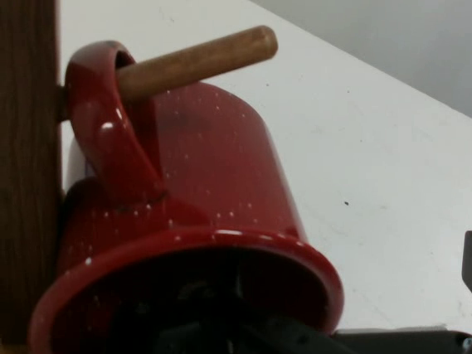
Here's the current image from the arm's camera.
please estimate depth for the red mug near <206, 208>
0.141 metres
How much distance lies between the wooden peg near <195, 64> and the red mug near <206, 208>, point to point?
0.040 metres
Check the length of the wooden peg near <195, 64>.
0.045 metres
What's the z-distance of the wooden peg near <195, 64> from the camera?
0.136 metres
